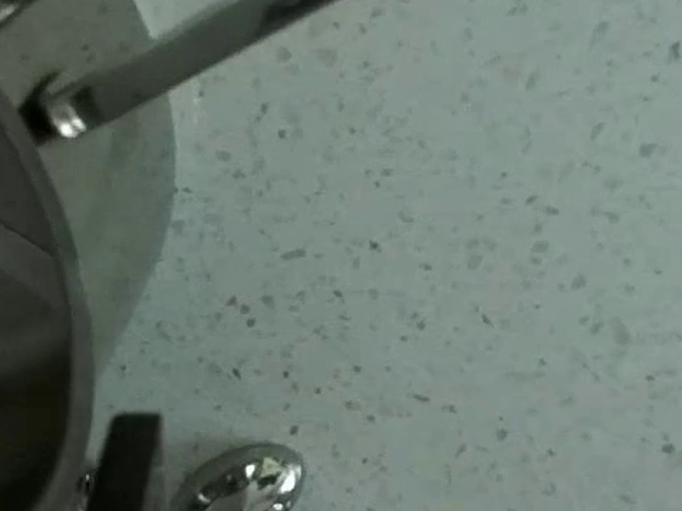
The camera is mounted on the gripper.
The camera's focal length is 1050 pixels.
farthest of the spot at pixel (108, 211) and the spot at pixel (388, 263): the spot at pixel (388, 263)
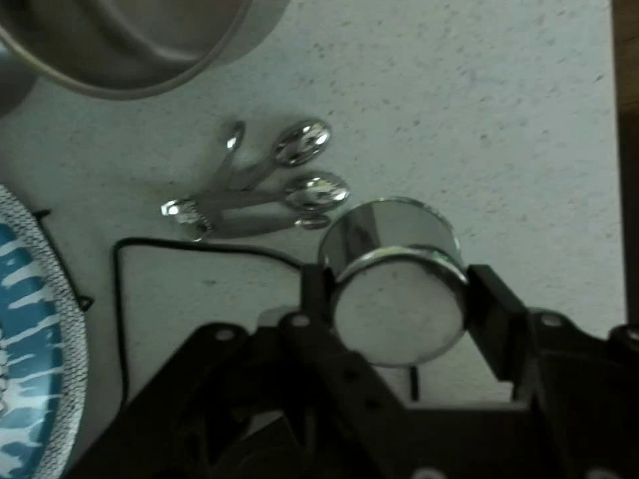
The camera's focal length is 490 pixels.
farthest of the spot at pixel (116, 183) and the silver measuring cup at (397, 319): the spot at pixel (116, 183)
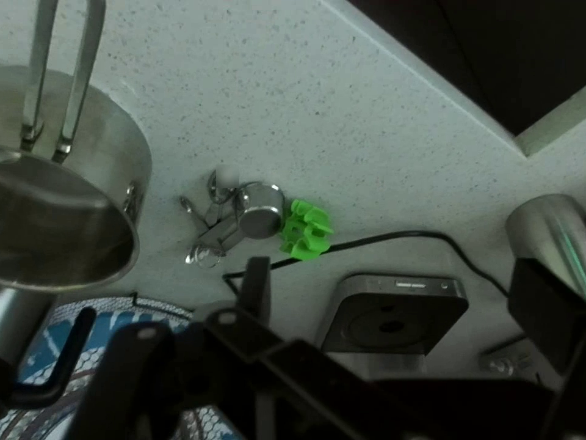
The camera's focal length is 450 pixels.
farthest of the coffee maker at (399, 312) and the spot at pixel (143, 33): the coffee maker at (399, 312)
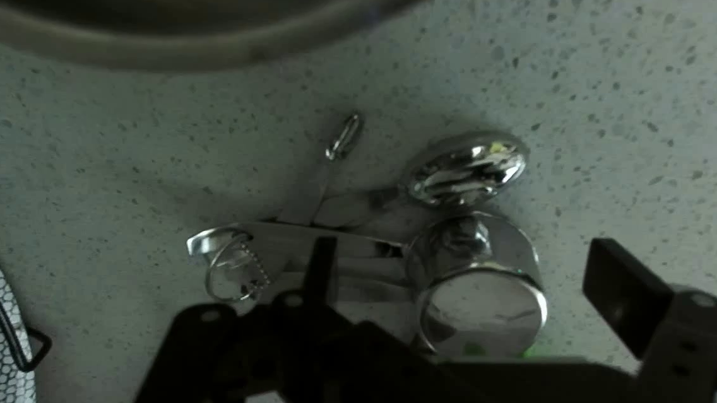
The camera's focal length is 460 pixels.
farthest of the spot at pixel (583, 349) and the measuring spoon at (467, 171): the spot at pixel (583, 349)
